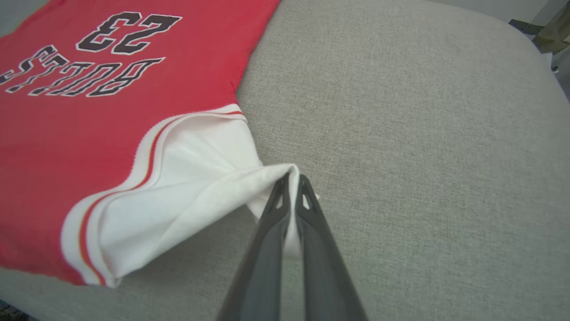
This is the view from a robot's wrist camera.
> Is the point at (x=465, y=181) at less than 36 cm from the camera?
Yes
> Estimate how far the point at (x=92, y=33) lies from the point at (x=465, y=181) in the physical scene. Tell me briefly.
Straight line: 39.8 cm.
> Is the point at (x=92, y=33) nearer to the point the photo was taken from than the point at (x=147, y=284)?
No
> Is it more than 7 cm from the camera to the point at (x=342, y=181)?
Yes
> Say the depth of the point at (x=164, y=167). Tell me briefly.
Roughly 12.3 cm.
> From where this photo was taken, how far away is the point at (x=523, y=170)? Answer in a sentence.
I'd estimate 17.3 cm.
> Can you estimate how far the point at (x=267, y=42) is from the point at (x=147, y=284)? Tell me briefly.
~23.8 cm
